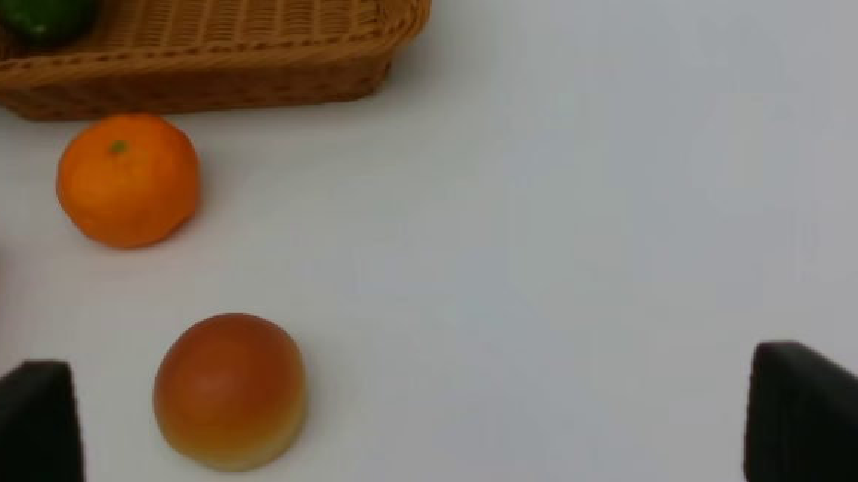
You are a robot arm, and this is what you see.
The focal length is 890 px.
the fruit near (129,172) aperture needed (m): 0.067
